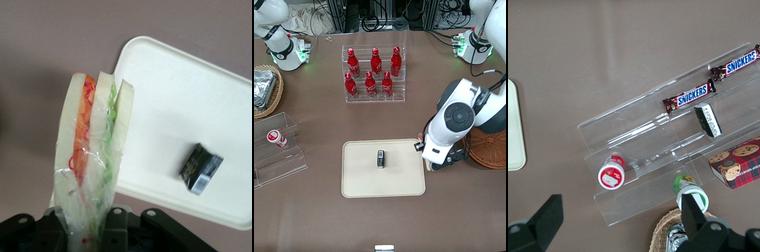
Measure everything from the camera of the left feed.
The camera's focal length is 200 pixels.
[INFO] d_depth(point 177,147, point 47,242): 0.30 metres
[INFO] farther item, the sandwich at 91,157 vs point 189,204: point 189,204
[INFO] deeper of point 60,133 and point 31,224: point 60,133
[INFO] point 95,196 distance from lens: 0.12 metres
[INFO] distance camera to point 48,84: 0.33 metres
